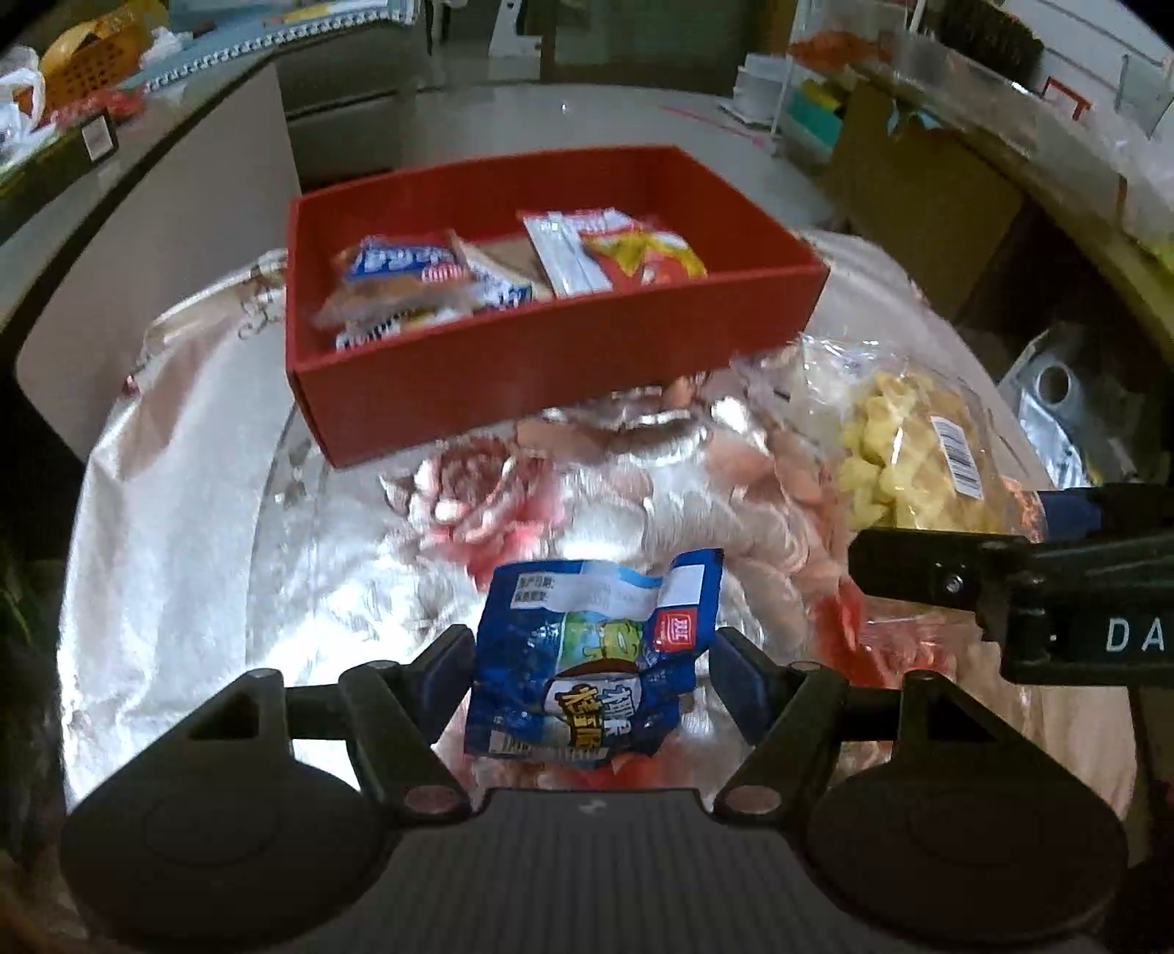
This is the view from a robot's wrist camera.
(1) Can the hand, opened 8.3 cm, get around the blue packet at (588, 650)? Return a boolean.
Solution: true
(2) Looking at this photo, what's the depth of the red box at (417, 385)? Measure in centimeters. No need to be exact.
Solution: 22 cm
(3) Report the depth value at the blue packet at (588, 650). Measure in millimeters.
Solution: 132 mm
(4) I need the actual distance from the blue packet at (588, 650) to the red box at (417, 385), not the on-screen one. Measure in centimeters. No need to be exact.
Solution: 15 cm
